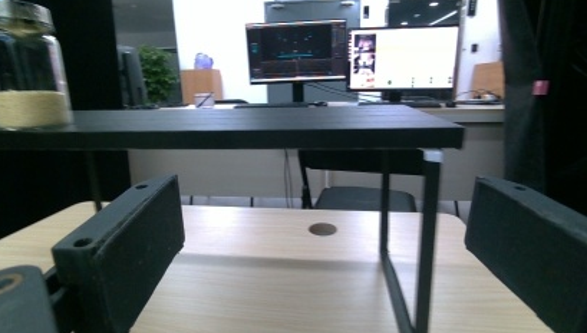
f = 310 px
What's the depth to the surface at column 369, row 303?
14.2 inches.

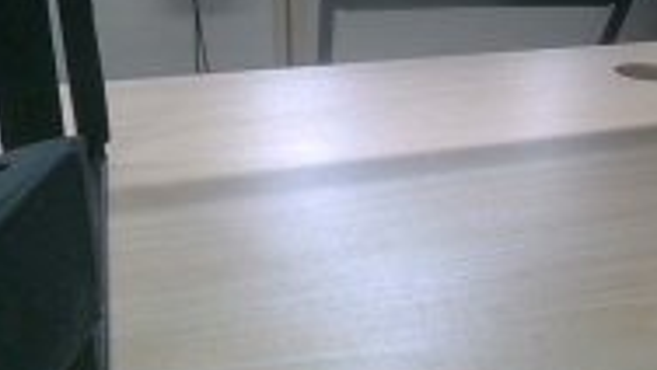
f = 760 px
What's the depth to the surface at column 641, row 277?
10.4 inches.

